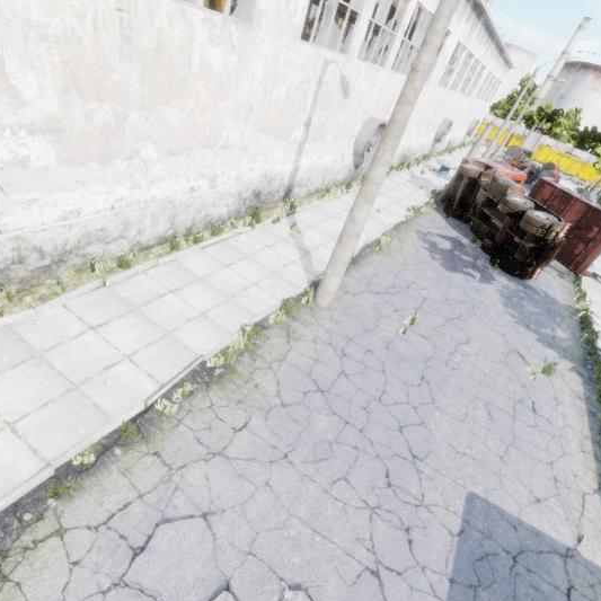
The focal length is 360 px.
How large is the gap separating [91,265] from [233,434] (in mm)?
5171

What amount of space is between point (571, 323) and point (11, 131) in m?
17.8

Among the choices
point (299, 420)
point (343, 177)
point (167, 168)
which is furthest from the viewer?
point (343, 177)

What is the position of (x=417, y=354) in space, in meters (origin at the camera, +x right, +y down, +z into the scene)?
(3.14, 1.46, 9.63)

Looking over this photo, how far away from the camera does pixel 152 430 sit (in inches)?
230

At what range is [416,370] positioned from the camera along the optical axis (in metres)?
9.10

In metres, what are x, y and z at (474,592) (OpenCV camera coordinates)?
(2.63, 4.43, 5.38)

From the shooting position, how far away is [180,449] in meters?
5.74

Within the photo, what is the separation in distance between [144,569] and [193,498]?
1.01 meters

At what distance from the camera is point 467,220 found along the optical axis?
67.7ft

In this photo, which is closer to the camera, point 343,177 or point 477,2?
point 343,177

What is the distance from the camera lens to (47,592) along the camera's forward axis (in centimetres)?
406

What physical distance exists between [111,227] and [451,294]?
1097cm

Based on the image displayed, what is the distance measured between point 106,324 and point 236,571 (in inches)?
201

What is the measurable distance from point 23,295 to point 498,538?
1003cm

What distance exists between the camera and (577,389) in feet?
34.8

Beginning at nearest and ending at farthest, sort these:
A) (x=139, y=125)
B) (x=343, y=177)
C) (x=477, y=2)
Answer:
(x=139, y=125), (x=343, y=177), (x=477, y=2)

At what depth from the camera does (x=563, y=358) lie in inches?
465

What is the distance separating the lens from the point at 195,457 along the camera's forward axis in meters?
5.73

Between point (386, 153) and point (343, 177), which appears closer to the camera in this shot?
point (386, 153)

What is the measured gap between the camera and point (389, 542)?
5.59 metres

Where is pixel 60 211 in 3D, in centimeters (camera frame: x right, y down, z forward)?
(-474, -175, 716)

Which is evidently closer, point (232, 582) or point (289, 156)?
point (232, 582)
